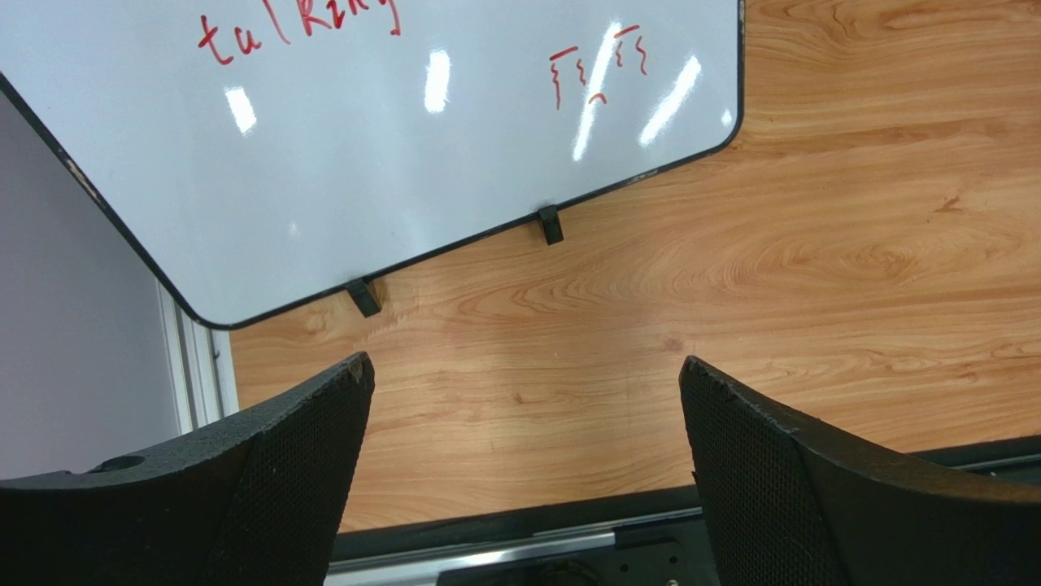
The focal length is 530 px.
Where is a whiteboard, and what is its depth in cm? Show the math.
Pixel: (298, 139)
Edges: (65, 163), (675, 163)
Apparent size = 675 - 65 = 610 px
True size ≈ 38.3 cm
Depth = focal length × true size / apparent size = 530 × 38.3 / 610 = 33.3 cm
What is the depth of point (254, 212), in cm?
32.7
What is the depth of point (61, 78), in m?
0.27
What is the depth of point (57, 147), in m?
0.28
